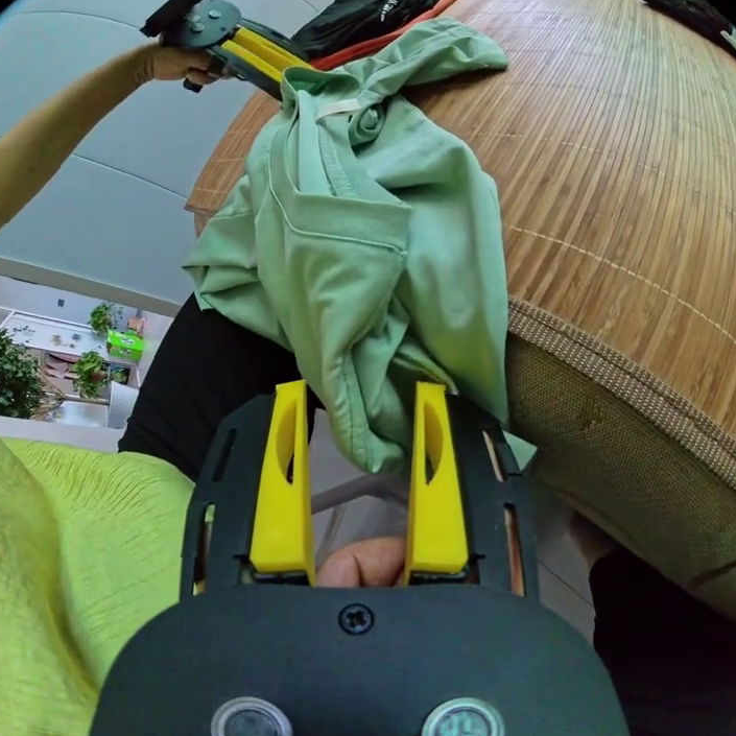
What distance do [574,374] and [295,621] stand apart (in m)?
0.126

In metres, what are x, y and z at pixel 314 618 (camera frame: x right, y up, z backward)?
(-0.010, -0.045, -0.040)

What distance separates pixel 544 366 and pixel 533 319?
0.81 inches

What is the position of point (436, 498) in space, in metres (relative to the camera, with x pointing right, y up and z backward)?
(0.018, -0.034, -0.071)

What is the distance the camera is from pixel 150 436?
25.5 centimetres

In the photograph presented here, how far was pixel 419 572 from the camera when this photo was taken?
0.057m

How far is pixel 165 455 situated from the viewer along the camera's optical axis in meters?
0.251

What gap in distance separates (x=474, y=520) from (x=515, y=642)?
0.107 ft

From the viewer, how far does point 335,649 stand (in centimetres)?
3.6

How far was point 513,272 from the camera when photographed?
0.124 metres

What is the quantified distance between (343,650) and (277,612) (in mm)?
14

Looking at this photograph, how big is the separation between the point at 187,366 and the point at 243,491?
259mm

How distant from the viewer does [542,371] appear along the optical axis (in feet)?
0.380

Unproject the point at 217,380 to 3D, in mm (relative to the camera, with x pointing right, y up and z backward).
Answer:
(-150, -10, -271)

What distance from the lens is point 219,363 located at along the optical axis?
0.901 feet

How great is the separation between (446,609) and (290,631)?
1.15 inches

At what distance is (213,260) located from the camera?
0.889ft

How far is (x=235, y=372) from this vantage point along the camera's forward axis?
0.899ft
